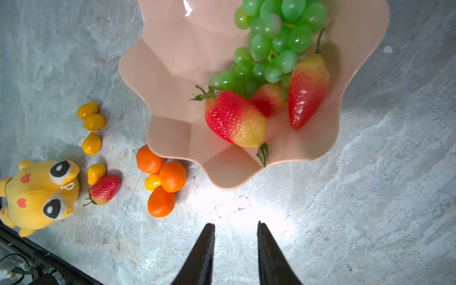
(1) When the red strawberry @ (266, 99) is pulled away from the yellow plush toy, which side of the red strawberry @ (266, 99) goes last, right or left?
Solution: Left.
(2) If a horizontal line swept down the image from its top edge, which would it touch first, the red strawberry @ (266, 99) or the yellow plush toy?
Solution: The red strawberry.
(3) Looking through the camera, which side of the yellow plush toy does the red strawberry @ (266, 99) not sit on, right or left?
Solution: Left.
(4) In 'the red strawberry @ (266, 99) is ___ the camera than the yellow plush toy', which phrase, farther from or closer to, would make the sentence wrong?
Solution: Farther from.
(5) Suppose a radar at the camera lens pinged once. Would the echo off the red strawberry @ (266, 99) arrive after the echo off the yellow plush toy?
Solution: No.
